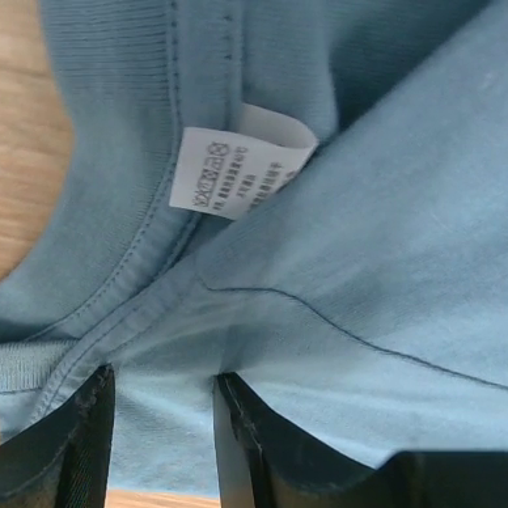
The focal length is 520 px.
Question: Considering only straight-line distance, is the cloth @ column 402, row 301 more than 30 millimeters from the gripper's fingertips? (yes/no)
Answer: yes

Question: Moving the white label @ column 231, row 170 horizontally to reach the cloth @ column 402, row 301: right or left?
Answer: right

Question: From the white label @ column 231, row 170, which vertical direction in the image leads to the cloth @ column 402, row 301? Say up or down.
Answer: down

